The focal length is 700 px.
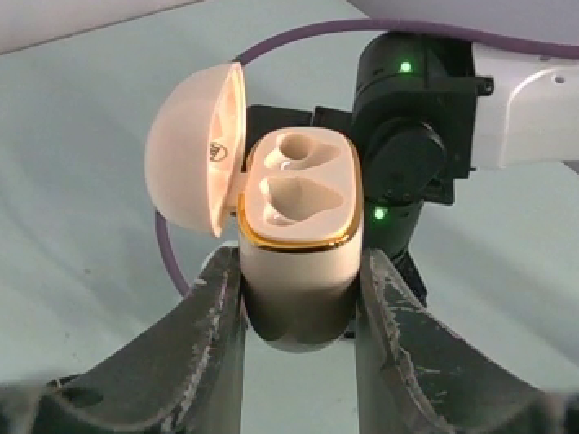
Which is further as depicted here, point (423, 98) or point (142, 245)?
point (142, 245)

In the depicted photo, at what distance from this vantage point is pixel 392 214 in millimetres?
411

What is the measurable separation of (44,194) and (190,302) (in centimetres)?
49.7

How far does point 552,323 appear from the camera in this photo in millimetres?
669

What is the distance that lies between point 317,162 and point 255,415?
0.066 meters

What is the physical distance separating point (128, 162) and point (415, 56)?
1.094ft

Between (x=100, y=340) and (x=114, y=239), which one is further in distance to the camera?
(x=114, y=239)

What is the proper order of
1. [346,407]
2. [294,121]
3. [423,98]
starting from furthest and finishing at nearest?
[294,121]
[423,98]
[346,407]

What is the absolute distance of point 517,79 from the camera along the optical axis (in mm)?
355

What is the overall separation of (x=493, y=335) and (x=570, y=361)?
3.11 inches

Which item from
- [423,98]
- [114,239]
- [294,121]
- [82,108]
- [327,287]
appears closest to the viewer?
[327,287]

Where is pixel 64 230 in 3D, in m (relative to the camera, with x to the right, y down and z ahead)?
(-0.176, 0.010, 0.558)

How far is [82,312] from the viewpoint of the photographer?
0.516 metres

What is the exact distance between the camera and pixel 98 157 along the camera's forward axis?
0.623m

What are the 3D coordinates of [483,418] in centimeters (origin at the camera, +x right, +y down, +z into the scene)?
(2.0, 2.0, 7.1)

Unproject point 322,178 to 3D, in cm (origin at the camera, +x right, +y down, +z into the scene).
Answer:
(0.6, -0.7, 12.5)

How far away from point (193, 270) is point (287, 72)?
0.322 metres

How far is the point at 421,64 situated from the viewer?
0.371 m

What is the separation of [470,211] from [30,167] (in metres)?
0.439

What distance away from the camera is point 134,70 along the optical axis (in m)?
0.717

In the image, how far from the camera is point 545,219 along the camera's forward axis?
78.3 cm

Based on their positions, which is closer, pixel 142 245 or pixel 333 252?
pixel 333 252

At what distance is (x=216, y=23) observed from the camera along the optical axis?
828 mm
